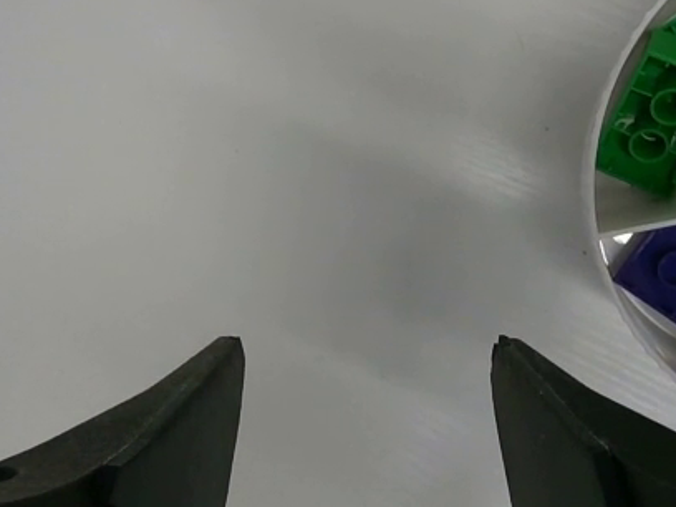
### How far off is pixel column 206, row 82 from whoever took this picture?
311 mm or so.

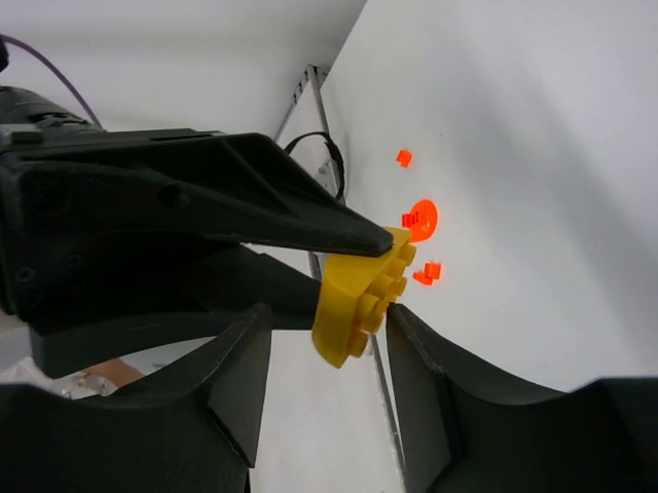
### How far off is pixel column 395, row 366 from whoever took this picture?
127 mm or so.

